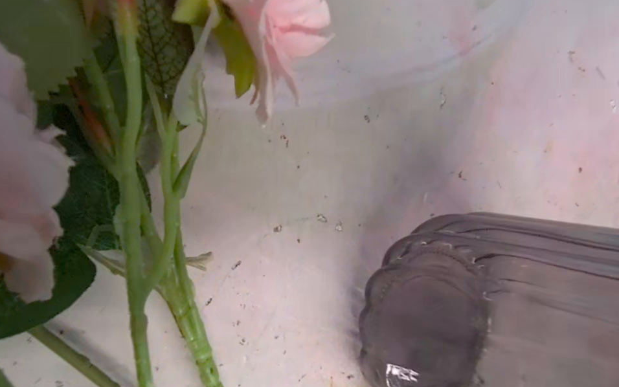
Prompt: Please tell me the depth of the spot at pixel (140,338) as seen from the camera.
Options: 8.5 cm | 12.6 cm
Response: 12.6 cm

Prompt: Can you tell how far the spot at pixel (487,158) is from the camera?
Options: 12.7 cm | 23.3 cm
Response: 23.3 cm

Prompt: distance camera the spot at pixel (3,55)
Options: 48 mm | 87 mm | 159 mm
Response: 87 mm

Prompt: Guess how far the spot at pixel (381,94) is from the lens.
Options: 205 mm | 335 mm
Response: 205 mm

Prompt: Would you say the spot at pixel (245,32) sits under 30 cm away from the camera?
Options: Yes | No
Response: Yes

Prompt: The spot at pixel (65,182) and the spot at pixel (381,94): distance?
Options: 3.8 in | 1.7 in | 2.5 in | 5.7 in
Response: 5.7 in

